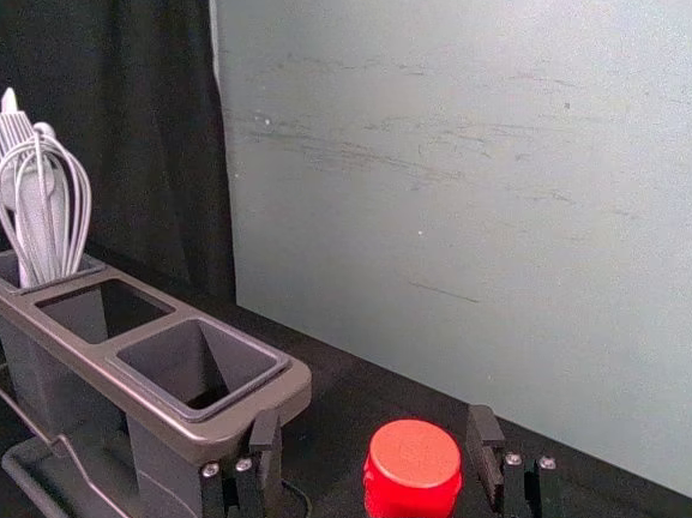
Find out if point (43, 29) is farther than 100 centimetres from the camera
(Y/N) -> N
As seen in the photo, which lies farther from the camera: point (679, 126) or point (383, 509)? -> point (679, 126)
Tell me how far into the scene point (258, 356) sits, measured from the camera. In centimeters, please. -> 21.4
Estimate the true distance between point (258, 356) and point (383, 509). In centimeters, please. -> 9.2
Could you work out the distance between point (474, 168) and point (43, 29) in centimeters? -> 68.6
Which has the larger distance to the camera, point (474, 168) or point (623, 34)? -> point (474, 168)
